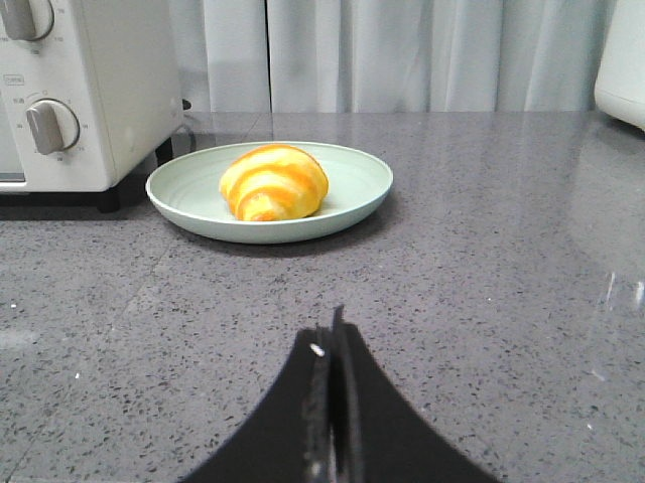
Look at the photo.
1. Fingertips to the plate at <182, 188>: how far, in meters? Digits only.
0.333
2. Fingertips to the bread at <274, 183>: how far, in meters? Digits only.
0.243
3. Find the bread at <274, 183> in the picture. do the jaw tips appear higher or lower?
lower
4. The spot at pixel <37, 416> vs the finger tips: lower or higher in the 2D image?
lower
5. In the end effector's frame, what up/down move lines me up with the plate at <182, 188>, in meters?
0.044 down
